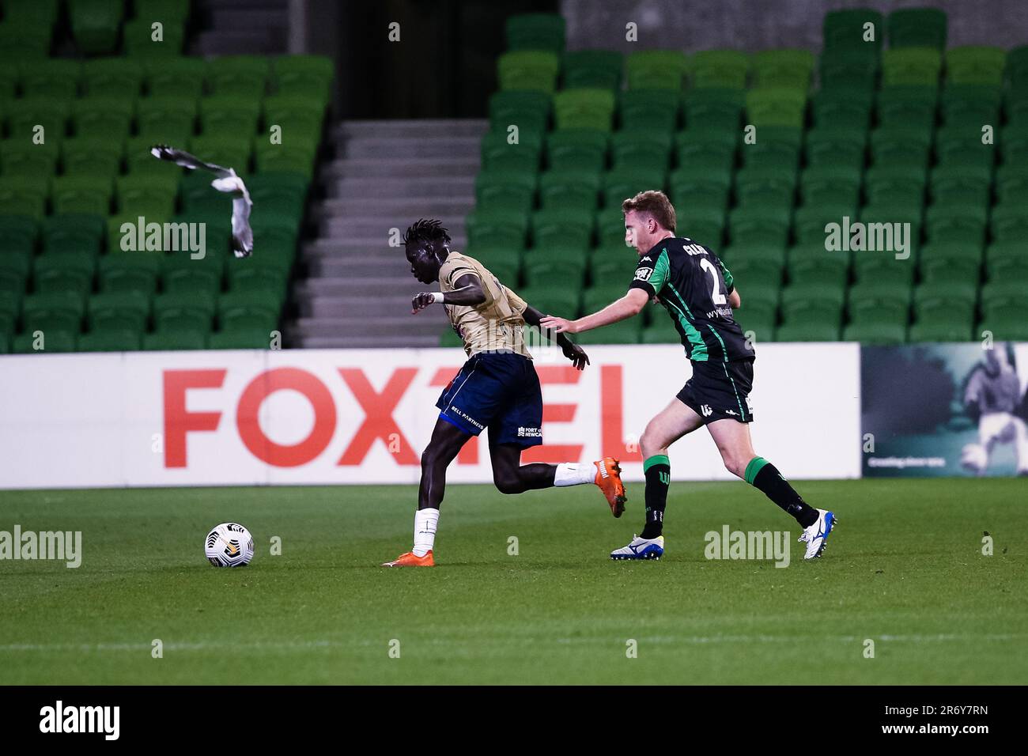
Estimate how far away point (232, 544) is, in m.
8.195
